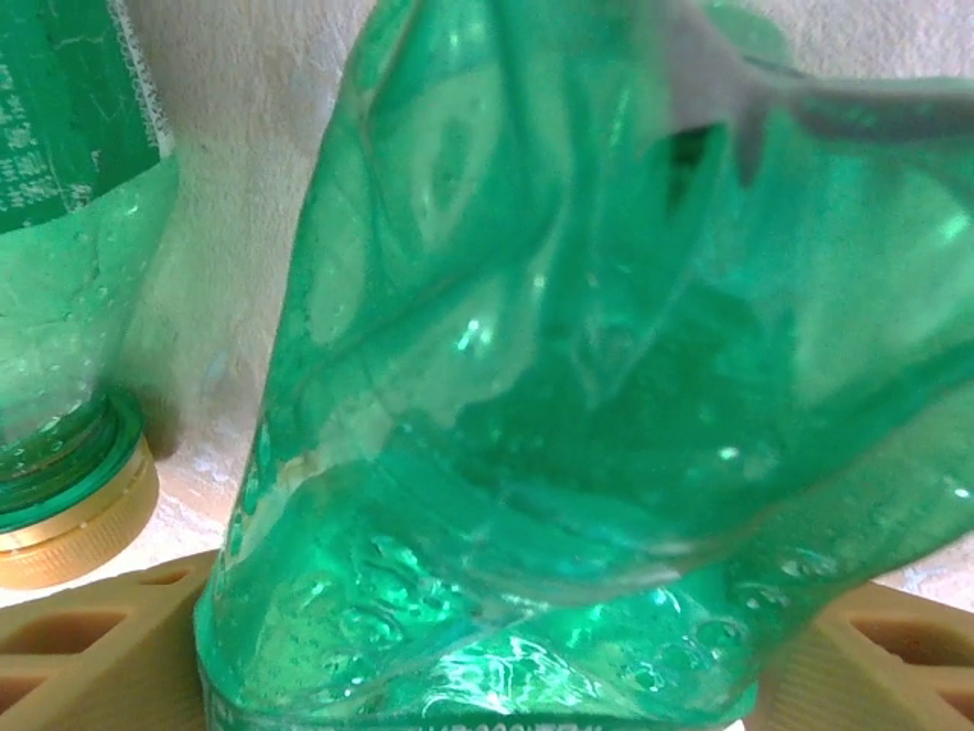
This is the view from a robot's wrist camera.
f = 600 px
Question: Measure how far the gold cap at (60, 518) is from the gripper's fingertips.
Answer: 0.065 m

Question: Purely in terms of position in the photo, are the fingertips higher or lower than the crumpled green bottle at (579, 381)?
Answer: lower

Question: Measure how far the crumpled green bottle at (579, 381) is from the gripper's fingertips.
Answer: 0.041 m

